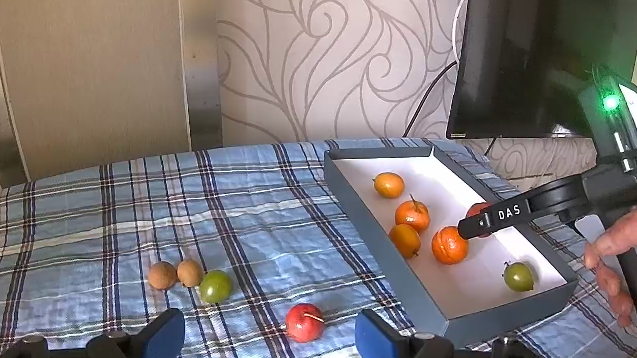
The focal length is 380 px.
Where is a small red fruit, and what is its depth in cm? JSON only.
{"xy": [303, 323], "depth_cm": 27.4}
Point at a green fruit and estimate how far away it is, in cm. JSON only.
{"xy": [216, 286], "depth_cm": 31.2}
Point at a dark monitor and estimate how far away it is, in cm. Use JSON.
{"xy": [547, 26], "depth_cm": 59.5}
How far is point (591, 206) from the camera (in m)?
0.192
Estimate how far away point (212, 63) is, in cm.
52.2
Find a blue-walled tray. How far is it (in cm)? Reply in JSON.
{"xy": [379, 234], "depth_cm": 34.3}
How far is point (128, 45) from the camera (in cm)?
47.9
